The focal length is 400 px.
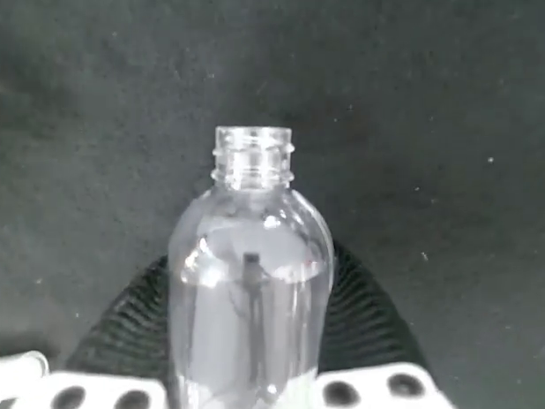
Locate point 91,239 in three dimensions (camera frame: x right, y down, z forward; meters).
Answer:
(-0.064, 0.012, 0.140)

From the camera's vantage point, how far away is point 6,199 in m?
0.133

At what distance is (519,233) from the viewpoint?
0.130 meters

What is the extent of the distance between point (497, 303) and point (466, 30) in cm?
9.7

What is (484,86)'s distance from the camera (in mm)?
107

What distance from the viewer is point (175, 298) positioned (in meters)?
0.109

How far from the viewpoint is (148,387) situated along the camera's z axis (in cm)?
7.9

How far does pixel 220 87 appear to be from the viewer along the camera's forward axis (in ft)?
0.358

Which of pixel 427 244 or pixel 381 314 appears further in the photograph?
pixel 427 244

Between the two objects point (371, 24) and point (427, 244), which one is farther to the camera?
point (427, 244)

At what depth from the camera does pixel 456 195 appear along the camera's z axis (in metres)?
0.124

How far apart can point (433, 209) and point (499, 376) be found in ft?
0.304

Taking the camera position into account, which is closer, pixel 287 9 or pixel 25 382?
pixel 287 9

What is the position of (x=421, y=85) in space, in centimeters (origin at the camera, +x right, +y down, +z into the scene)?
(4.0, -3.2, 10.8)

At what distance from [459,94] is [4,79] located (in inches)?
4.98

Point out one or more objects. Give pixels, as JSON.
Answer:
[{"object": "uncapped bottle", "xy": [252, 208]}]

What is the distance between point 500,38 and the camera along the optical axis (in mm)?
101

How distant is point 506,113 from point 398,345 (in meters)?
0.070
